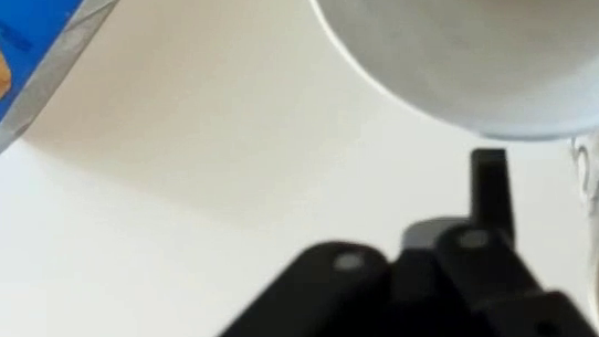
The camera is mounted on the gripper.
Depth of the surface at [167, 135] from the viewer?
(A) 60 cm (B) 32 cm
(B)
Please report the distance between the lens and the white cup seen at [508, 32].
(A) 19 cm (B) 37 cm
(A)
For the surface at [345, 80] and the surface at [73, 256], which is farther from the camera?
(A) the surface at [73, 256] (B) the surface at [345, 80]
(A)
For this image, determine the depth of the surface at [438, 54].
(A) 12 cm (B) 18 cm
(B)
Tell me by how much the surface at [232, 10] is farther from the camera than the surface at [493, 199].
(A) 15 cm (B) 39 cm (C) 24 cm (D) 9 cm
(A)
Checking: how far is the surface at [439, 146] from my camera right now?
(A) 60 cm (B) 7 cm (C) 29 cm (D) 14 cm
(C)
